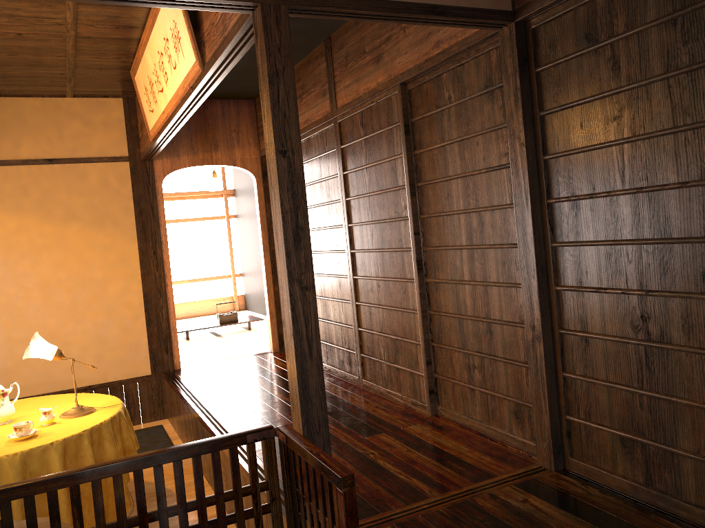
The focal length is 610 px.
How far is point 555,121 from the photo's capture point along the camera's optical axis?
2617 mm

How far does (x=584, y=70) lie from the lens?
2.45 meters

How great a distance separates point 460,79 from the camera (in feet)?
10.5

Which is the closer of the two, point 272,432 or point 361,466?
point 272,432

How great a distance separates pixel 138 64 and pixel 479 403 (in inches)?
133

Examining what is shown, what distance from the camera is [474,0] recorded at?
2599 mm

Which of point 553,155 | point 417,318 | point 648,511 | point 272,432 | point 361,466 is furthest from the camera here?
point 417,318

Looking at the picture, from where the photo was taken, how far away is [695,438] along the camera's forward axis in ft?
7.08

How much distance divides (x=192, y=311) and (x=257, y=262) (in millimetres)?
1537

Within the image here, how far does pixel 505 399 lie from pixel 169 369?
3.69m

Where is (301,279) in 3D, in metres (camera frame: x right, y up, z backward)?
(-0.19, -0.12, -2.24)

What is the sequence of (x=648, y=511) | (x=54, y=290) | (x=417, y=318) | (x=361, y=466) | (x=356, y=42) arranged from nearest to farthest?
(x=648, y=511)
(x=361, y=466)
(x=417, y=318)
(x=356, y=42)
(x=54, y=290)

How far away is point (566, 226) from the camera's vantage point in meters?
2.61

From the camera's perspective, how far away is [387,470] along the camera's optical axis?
2910 mm

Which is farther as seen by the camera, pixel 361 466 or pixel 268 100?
pixel 361 466

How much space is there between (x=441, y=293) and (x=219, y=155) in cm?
330

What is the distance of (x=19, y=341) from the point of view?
5.26 meters

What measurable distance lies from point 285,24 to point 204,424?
2787mm

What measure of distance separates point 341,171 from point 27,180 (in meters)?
2.88

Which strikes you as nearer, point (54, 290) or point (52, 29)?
point (52, 29)

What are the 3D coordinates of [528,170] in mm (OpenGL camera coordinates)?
(777, 334, -2694)

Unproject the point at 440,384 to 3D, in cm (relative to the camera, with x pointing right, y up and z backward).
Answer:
(53, -83, -365)

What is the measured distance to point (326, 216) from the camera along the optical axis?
16.0 ft
